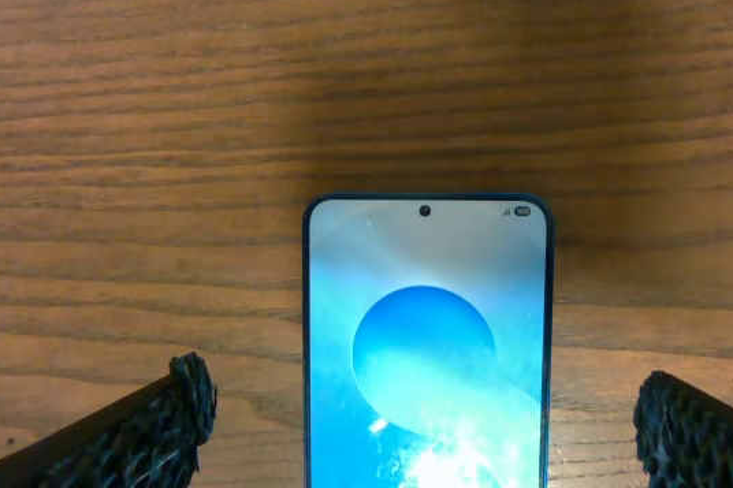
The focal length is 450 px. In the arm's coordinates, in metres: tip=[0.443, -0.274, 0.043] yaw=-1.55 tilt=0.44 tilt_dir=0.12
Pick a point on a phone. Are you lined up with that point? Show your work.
Phone: pixel (428, 264)
Spot straight below the gripper: (426, 353)
Offset right in the picture ≈ 0.001 m
Offset up in the picture ≈ 0.026 m
Picture right, in the arm's axes = (cos(yaw), sin(yaw)) = (cos(-1.55), sin(-1.55)) = (0.021, -1.000)
Picture up, in the arm's axes = (-sin(yaw), cos(yaw)) = (1.000, 0.021)
Move = offset right * picture right + offset up * picture up = 0.001 * (0.021, -1.000) + 0.026 * (1.000, 0.021) = (0.026, 0.000) m
Target = tip + move = (0.443, -0.274) + (0.026, 0.000) = (0.469, -0.274) m
Distance to move = sqrt(0.026^2 + 0.000^2) = 0.026 m
Lined up (within 0.02 m)? 0.026 >= 0.02, so no
